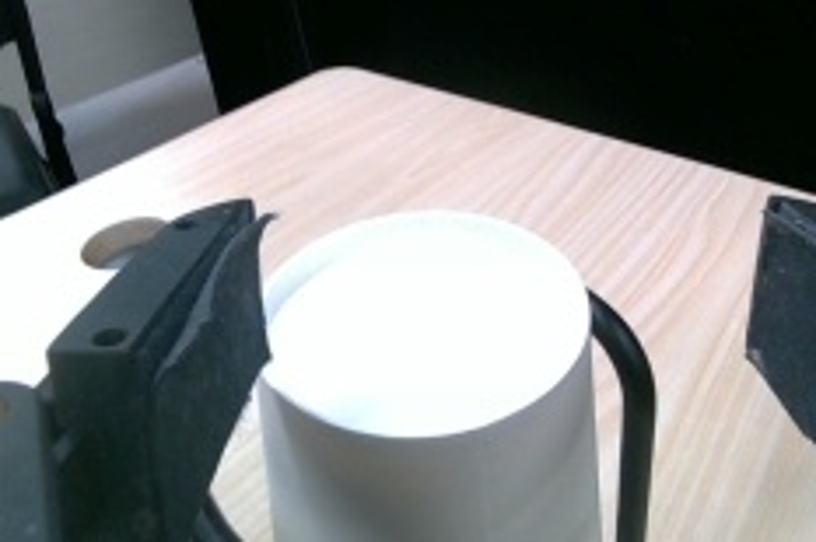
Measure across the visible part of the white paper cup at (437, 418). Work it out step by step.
Real span: about 5.6 cm
Endpoints: (265, 430), (590, 409)
Apparent span = sqrt((590 - 265)^2 + (430 - 409)^2) = 326 px
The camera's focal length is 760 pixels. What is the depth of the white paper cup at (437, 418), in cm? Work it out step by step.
Depth = focal length * real span / apparent span = 760 * 5.6 / 326 = 13.1 cm
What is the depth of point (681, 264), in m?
0.38
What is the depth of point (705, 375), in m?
0.31
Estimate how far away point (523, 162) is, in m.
0.47
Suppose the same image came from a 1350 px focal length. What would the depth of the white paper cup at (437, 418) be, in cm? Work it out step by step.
Depth = focal length * real span / apparent span = 1350 * 5.6 / 326 = 23.2 cm
